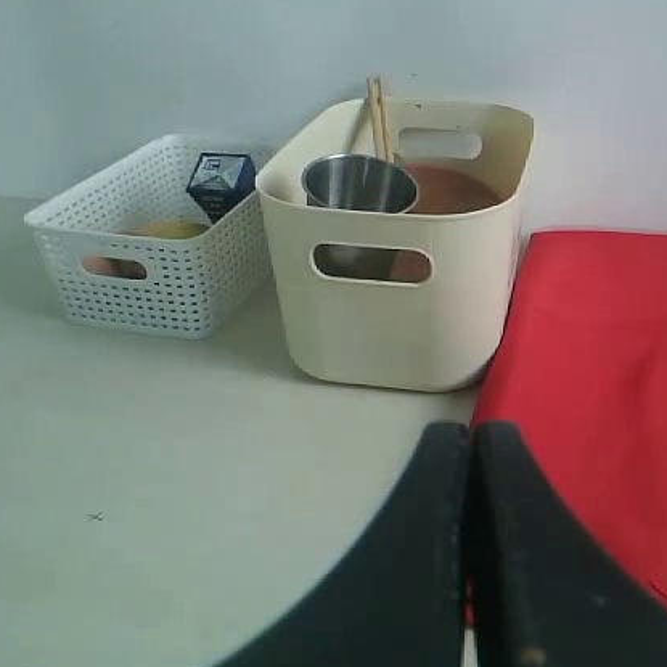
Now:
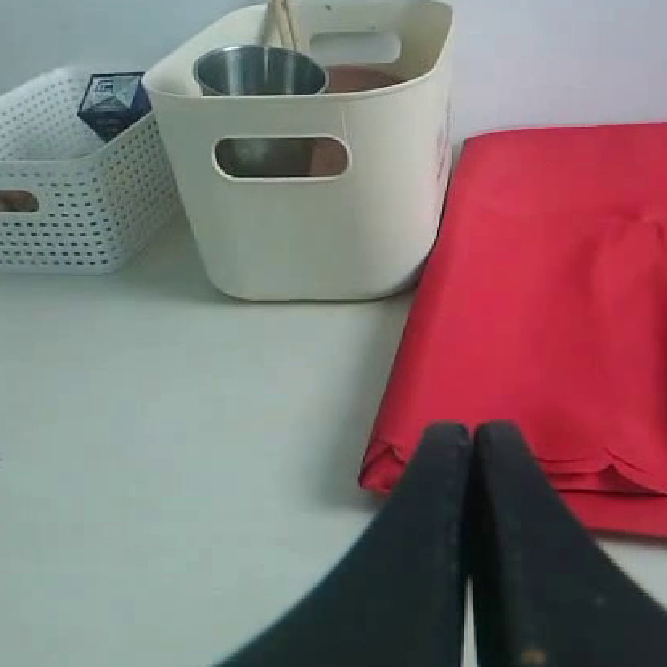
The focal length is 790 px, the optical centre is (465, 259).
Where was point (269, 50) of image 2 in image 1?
[369, 160]
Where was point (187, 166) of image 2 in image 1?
[286, 261]
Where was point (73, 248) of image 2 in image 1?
[171, 314]
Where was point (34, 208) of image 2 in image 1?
[142, 276]
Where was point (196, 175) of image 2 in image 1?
[293, 270]
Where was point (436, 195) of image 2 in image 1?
[505, 302]
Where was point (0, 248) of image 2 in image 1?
[106, 307]
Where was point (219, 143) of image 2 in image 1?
[317, 247]
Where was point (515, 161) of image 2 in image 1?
[579, 264]
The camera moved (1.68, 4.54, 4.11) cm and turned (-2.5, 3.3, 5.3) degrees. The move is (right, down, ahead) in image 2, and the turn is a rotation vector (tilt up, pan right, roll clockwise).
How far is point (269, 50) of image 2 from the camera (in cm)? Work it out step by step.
In image 1: (369, 160)
Lens distortion: small
Corrected for the turn = (369, 160) rotated by (2.5, -3.3, -5.3) degrees = (311, 135)
Parallax in y = 135 - 50 = 85 px
Pixels from centre = 135 - 259 = -124 px
Depth = (focal length * move down - pixels from centre * move ahead) / parallax = (790 * 4.54 - (-124) * 4.11) / 85 = (3586.6 - (-509.64)) / 85 = 4096.24 / 85 = 48.2 cm
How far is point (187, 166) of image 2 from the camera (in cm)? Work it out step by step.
In image 1: (286, 261)
Lens distortion: small
Corrected for the turn = (286, 261) rotated by (2.5, -3.3, -5.3) degrees = (237, 245)
Parallax in y = 245 - 166 = 79 px
Pixels from centre = 245 - 259 = -14 px
Depth = (focal length * move down - pixels from centre * move ahead) / parallax = (790 * 4.54 - (-14) * 4.11) / 79 = (3586.6 - (-57.54)) / 79 = 3644.14 / 79 = 46.1 cm
